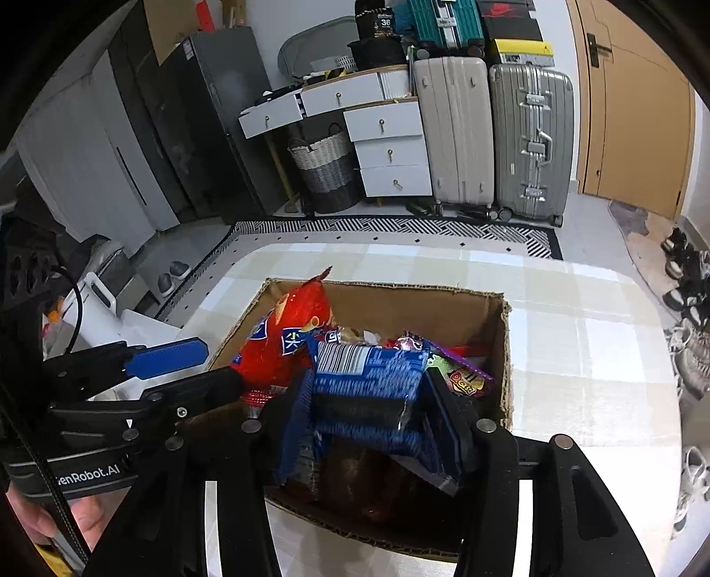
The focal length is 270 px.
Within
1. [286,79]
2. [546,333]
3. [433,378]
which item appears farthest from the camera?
[286,79]

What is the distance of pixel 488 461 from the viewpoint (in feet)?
0.197

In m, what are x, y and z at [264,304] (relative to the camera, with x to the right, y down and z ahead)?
(-0.092, -0.002, 0.232)

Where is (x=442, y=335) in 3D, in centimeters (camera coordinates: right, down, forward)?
(5.9, 2.2, 20.8)

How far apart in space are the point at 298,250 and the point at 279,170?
1428 mm

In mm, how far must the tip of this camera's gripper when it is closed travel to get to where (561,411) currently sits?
195

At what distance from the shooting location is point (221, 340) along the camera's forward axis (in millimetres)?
329

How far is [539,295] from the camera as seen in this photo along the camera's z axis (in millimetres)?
280

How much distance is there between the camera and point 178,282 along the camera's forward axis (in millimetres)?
1562

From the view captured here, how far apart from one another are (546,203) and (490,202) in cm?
28.3

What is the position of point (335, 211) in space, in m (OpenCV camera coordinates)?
(-0.196, -0.579, 1.577)

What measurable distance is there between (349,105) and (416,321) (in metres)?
1.247

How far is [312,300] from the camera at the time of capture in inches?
7.29

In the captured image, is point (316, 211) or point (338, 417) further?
point (316, 211)

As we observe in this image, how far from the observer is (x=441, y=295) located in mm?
184

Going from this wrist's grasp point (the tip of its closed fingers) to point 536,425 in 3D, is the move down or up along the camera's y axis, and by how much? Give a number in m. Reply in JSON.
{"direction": "down", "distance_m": 0.067}

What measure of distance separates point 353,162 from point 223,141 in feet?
2.820

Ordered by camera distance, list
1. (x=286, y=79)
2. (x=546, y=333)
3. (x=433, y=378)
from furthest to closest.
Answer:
1. (x=286, y=79)
2. (x=546, y=333)
3. (x=433, y=378)

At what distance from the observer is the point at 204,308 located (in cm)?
39.6

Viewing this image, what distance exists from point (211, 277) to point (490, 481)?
174.3 centimetres

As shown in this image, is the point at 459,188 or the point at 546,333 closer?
the point at 546,333

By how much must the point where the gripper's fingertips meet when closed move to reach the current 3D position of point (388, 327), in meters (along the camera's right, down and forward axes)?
(0.016, -0.020, 0.094)

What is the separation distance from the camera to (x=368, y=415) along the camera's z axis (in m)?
0.106

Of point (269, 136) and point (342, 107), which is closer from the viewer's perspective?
point (342, 107)

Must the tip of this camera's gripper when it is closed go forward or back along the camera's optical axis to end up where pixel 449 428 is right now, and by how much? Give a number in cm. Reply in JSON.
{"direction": "back", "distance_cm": 5.2}

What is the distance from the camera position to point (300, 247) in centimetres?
44.1

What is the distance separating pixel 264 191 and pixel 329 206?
508 mm
